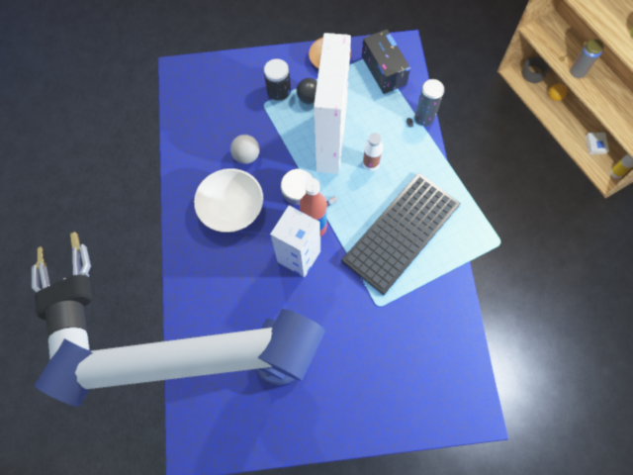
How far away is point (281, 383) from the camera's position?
1.21 metres

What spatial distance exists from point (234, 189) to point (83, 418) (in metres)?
1.13

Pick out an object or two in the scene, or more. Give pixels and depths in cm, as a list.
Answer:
- can (295, 185): 136.8 cm

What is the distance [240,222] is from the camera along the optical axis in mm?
1369

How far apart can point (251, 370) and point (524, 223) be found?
4.574 ft

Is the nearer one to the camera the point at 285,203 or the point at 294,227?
the point at 294,227

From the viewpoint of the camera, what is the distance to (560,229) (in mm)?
2193

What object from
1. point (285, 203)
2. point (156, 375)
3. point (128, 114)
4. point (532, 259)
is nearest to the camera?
point (156, 375)

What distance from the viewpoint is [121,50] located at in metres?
2.53

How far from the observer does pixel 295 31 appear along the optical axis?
2.55 meters

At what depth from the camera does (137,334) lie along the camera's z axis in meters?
2.08

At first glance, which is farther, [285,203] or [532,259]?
[532,259]

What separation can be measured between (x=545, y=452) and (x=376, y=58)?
55.78 inches

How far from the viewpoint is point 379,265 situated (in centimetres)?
131.5

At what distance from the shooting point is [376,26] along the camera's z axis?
8.372ft

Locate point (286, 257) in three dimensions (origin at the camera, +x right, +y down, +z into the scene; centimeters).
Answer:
(-6.7, 4.5, 126.1)

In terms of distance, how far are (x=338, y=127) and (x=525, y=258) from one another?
124.6 cm

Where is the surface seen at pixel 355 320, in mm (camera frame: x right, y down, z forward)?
(89, 188, 1288)
